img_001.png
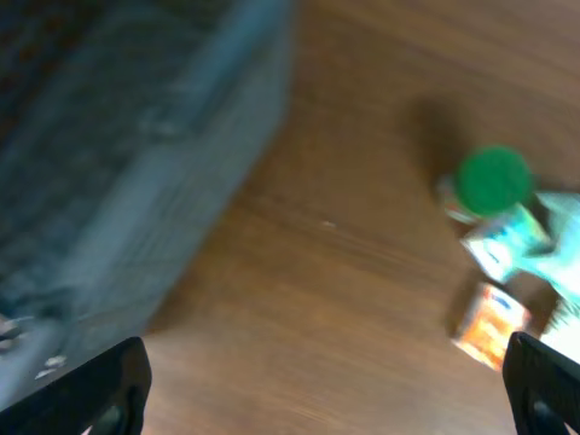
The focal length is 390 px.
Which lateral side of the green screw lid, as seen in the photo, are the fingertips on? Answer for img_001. left
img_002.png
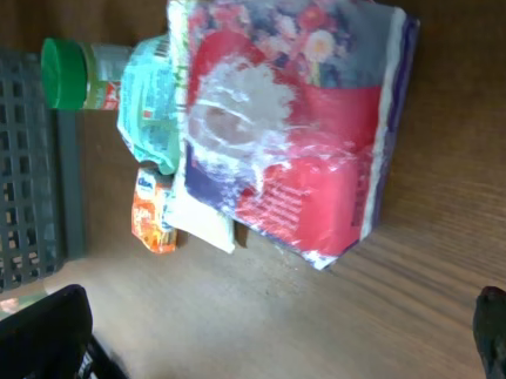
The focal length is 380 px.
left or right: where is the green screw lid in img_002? left
